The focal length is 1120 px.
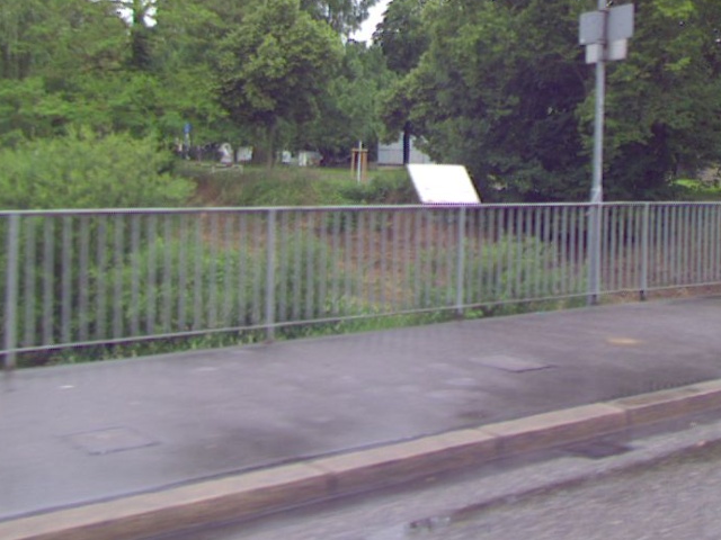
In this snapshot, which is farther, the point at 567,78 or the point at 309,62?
the point at 309,62

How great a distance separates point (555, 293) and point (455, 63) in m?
30.8

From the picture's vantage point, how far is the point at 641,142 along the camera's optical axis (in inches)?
1538

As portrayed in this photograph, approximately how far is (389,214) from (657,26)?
31266mm

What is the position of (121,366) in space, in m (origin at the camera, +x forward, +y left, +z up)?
(28.66, 6.05, -2.29)

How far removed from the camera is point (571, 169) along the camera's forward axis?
130ft

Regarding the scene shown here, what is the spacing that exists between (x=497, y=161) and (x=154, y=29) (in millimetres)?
22997

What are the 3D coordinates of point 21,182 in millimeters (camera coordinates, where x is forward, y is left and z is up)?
(31819, 9592, 2423)

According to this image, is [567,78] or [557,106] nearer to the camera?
[567,78]

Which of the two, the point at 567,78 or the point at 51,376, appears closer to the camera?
the point at 51,376

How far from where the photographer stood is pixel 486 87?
118 ft

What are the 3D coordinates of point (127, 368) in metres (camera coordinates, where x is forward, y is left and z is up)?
(28.53, 5.83, -2.35)

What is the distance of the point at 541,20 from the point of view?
116ft

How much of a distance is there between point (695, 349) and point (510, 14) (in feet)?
111

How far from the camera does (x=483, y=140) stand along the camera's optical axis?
3850 cm

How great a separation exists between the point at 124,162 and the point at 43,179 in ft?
7.88

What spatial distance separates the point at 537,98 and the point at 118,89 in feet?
69.7

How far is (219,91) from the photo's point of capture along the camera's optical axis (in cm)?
5081

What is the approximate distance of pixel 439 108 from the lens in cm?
4319

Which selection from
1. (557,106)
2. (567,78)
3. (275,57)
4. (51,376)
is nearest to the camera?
(51,376)

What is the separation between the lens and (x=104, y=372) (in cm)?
2929

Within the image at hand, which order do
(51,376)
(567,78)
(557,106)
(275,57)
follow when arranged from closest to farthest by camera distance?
(51,376)
(567,78)
(557,106)
(275,57)

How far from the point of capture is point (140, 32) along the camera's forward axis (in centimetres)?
5217
